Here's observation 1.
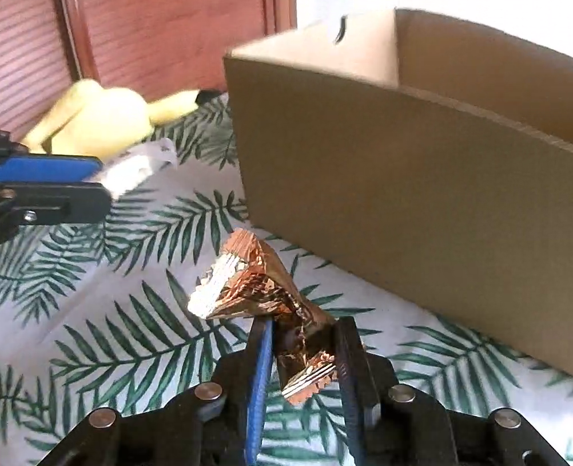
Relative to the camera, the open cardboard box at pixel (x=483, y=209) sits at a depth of 12.4 cm.
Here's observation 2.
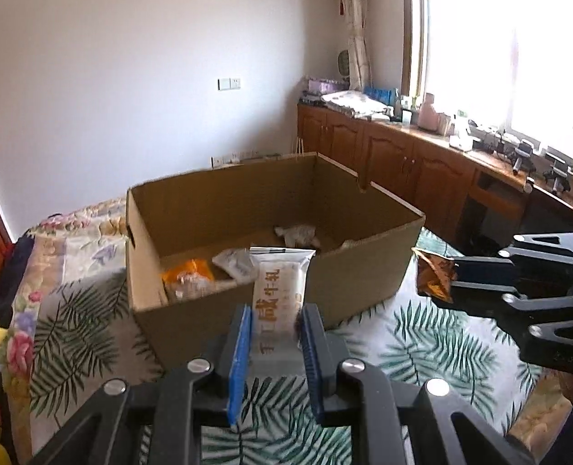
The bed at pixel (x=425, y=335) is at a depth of 29.9 cm.
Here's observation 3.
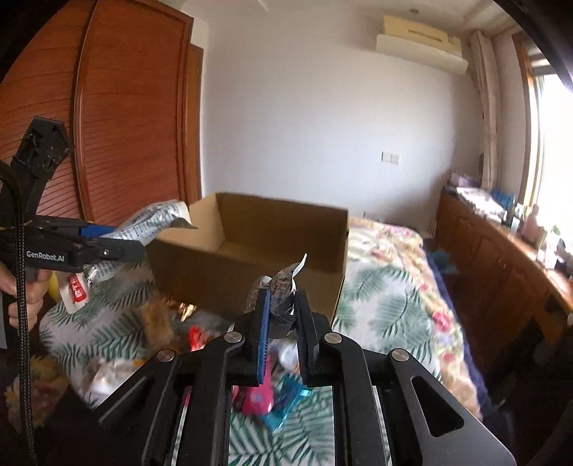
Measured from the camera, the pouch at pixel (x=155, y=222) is 19.4 cm away.
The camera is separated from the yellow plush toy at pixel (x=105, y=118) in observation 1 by 57.1 cm.
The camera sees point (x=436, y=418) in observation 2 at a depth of 5.3 cm.
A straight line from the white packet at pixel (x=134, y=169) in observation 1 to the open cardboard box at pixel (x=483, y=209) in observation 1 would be 15.0 cm long.
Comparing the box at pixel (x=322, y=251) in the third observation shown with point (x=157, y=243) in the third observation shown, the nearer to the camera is point (x=157, y=243) in the third observation shown.
